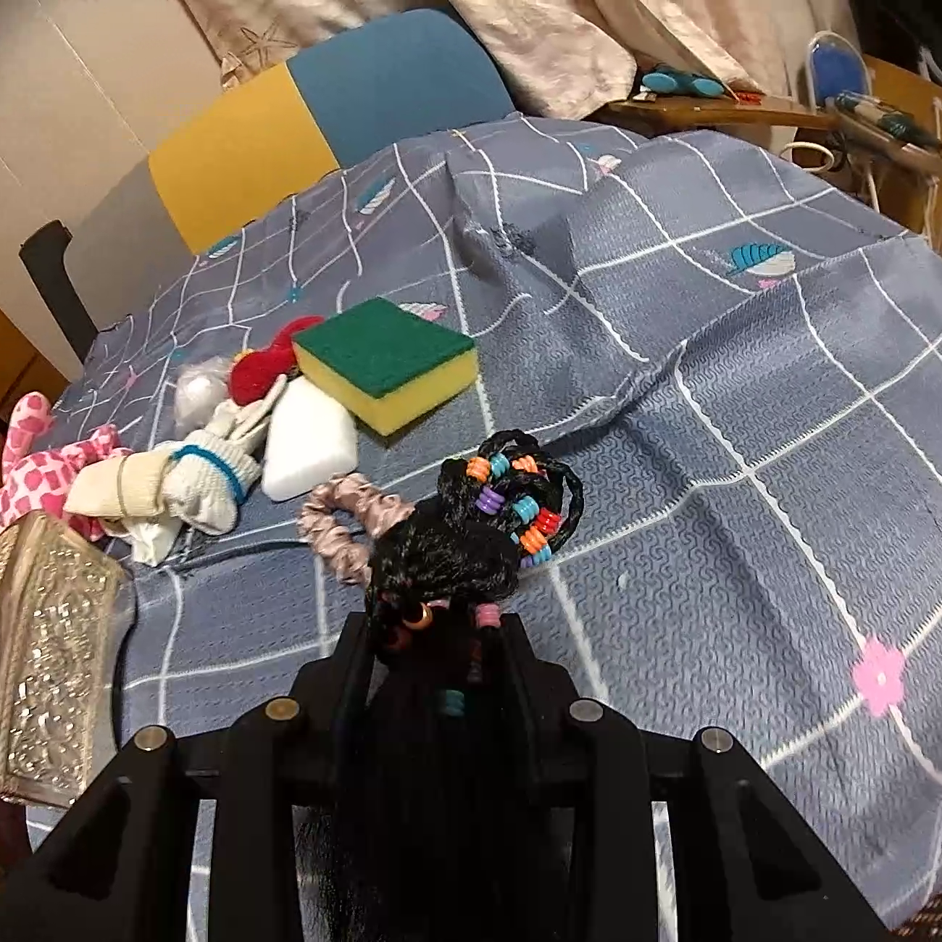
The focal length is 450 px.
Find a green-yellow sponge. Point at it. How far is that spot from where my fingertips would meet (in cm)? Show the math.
Where the fingertips would meet: pixel (434, 629), depth ≈ 12.9 cm
Green-yellow sponge: pixel (388, 363), depth ≈ 22.6 cm
Forward = object depth − fingertip depth = 22.6 − 12.9 = 9.7 cm
Right of the fingertips ≈ -2.3 cm
Down from the fingertips ≈ -11.2 cm
Straight-line distance = √(forward² + right² + down²) = √(9.7² + (-2.3)² + (-11.2)²) = 15.0 cm
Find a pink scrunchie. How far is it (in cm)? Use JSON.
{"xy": [348, 522], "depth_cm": 21.8}
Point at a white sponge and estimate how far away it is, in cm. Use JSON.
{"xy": [309, 443], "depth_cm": 24.8}
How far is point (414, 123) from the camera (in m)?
0.629
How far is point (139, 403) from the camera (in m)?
0.489
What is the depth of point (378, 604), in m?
0.112
